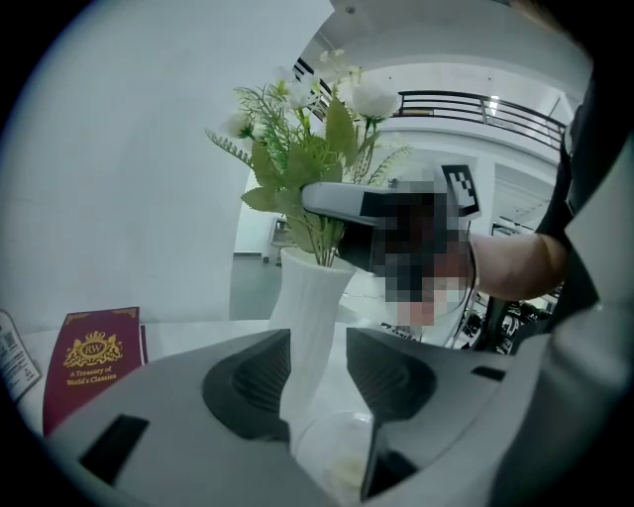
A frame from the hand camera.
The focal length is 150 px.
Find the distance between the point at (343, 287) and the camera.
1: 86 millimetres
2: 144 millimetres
2

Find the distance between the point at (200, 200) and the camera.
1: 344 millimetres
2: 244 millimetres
2

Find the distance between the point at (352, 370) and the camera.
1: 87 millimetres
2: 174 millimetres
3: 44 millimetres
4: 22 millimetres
1

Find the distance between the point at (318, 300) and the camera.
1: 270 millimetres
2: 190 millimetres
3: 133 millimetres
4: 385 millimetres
3

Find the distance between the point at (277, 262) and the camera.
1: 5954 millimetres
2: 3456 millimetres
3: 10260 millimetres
2

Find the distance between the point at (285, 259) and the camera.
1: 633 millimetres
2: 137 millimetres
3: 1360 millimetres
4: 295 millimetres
2

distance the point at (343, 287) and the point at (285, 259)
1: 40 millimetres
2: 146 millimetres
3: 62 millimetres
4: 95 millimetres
3

